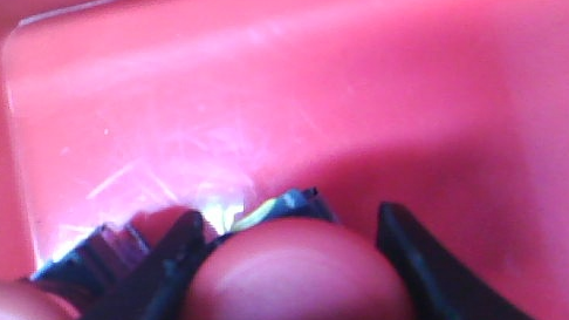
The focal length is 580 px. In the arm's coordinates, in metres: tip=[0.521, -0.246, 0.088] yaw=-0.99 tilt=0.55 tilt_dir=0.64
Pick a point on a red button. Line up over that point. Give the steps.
Red button: at (299, 308)
Where the gripper would land: (302, 254)
Error right in the picture ≈ 0.000 m
Error up in the picture ≈ -0.005 m
Picture right, in the arm's axes = (cos(yaw), sin(yaw)) = (cos(-0.99), sin(-0.99)) = (0.549, -0.836)
Picture up, in the arm's axes = (-sin(yaw), cos(yaw)) = (0.836, 0.549)
Move = error right × picture right + error up × picture up = 0.000 × (0.549, -0.836) + (-0.005) × (0.836, 0.549) = (-0.004, -0.003) m
Goal = tip + move = (0.521, -0.246) + (-0.004, -0.003) = (0.517, -0.249) m
Distance to move = √((-0.004)² + (-0.003)²) = 0.005 m
Already lined up (within 0.02 m)? 0.005 < 0.02, so yes
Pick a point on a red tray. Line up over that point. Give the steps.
Red tray: at (385, 49)
Where the gripper would land: (302, 254)
Error right in the picture ≈ 0.026 m
Error up in the picture ≈ 0.056 m
Picture right, in the arm's axes = (cos(yaw), sin(yaw)) = (cos(-0.99), sin(-0.99)) = (0.549, -0.836)
Picture up, in the arm's axes = (-sin(yaw), cos(yaw)) = (0.836, 0.549)
Move = error right × picture right + error up × picture up = 0.026 × (0.549, -0.836) + 0.056 × (0.836, 0.549) = (0.061, 0.009) m
Goal = tip + move = (0.521, -0.246) + (0.061, 0.009) = (0.582, -0.237) m
Distance to move = √(0.061² + 0.009²) = 0.062 m
Already lined up (within 0.02 m)? 0.062 ≥ 0.02, so no
